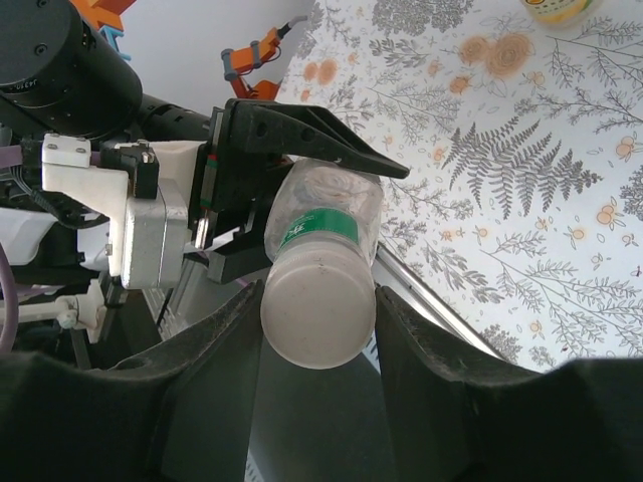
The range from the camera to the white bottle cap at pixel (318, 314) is 13.1 centimetres.
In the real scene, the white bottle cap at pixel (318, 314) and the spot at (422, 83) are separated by 43.6 centimetres, point to point.
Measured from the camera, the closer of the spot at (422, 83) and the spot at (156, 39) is the spot at (422, 83).
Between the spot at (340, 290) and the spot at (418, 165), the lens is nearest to the spot at (340, 290).
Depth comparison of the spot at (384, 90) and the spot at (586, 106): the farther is the spot at (384, 90).
